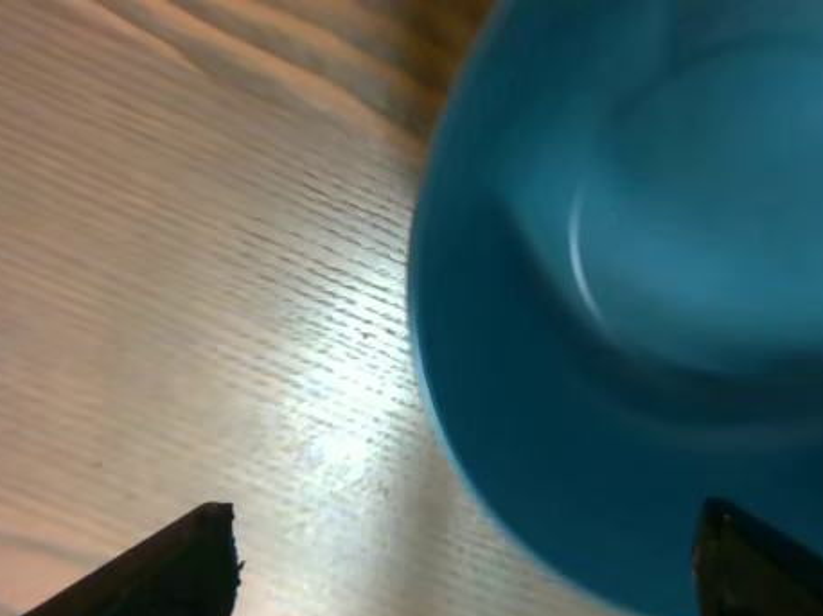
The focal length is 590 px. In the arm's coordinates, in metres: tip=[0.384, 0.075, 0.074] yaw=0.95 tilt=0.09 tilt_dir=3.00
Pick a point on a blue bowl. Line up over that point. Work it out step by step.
Blue bowl: at (777, 396)
Spot straight below the gripper: (459, 334)
Error right in the image ≈ 0.092 m
Error up in the image ≈ -0.014 m
Image right, in the arm's axes = (cos(yaw), sin(yaw)) = (cos(0.95), sin(0.95)) = (0.582, 0.813)
Image up, in the arm's axes = (-sin(yaw), cos(yaw)) = (-0.813, 0.582)
Move = error right × image right + error up × image up = 0.092 × (0.582, 0.813) + (-0.014) × (-0.813, 0.582) = (0.065, 0.067) m
Goal = tip + move = (0.384, 0.075) + (0.065, 0.067) = (0.449, 0.142) m
Distance to move = √(0.065² + 0.067²) = 0.093 m
Lined up before the move (within 0.02 m)? 0.093 ≥ 0.02, so no
